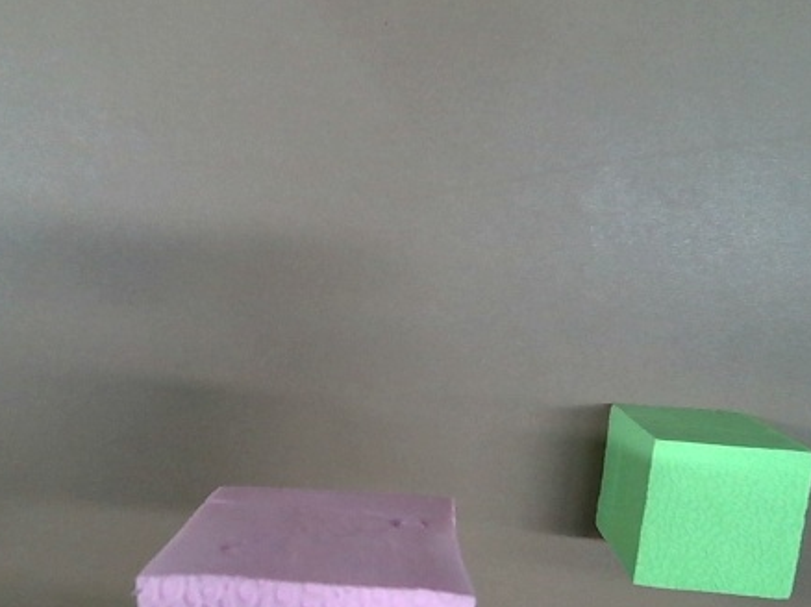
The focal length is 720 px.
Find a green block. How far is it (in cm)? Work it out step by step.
Pixel: (702, 502)
Edge pixels: (602, 487), (804, 514)
Span in pixels = sqrt((804 - 602)**2 + (514 - 487)**2) = 204 px
Physical span ~ 7.9 cm
Distance from the camera = focal length * physical span / span in pixels = 720 * 7.9 / 204 = 27.9 cm
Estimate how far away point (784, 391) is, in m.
0.322
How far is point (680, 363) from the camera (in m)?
0.324
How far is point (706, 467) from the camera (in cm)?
27.4
